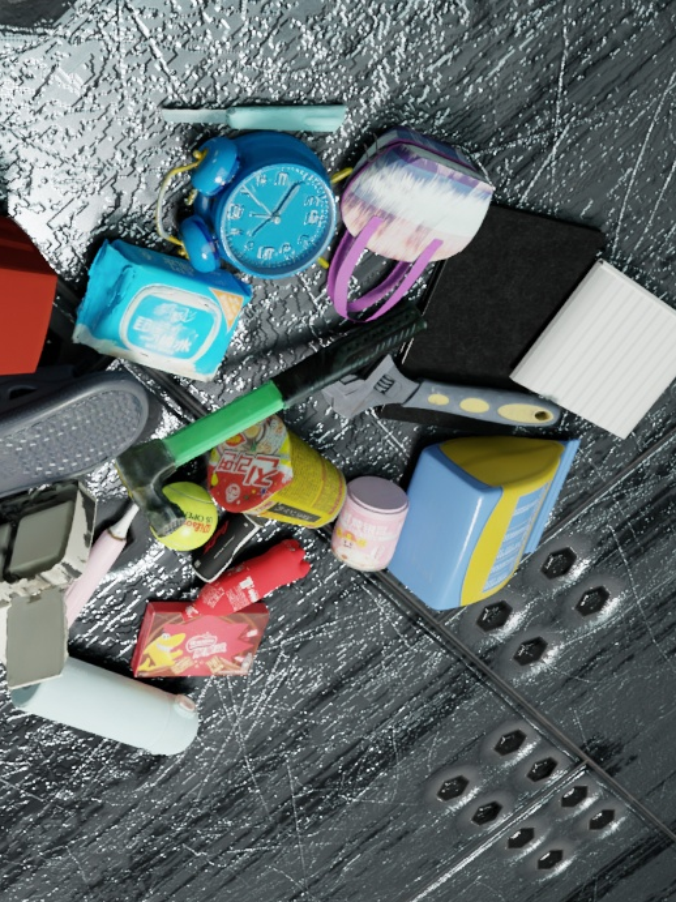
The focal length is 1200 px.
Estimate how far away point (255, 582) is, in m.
1.210
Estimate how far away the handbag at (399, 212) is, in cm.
105.3
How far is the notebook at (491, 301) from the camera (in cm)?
117.0
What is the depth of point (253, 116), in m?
0.958
